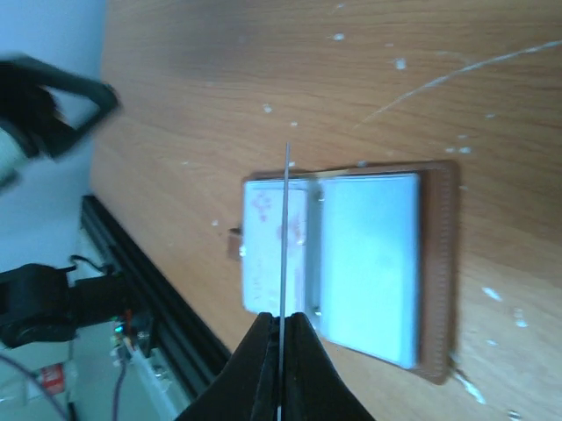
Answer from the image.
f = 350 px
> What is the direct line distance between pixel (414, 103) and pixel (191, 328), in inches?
About 11.8 inches apart.
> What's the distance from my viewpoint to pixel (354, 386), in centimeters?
About 20.2 centimeters.
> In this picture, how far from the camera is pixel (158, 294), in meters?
Approximately 0.404 meters.
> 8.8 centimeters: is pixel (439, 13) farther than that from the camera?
yep
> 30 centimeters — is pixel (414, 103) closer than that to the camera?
yep
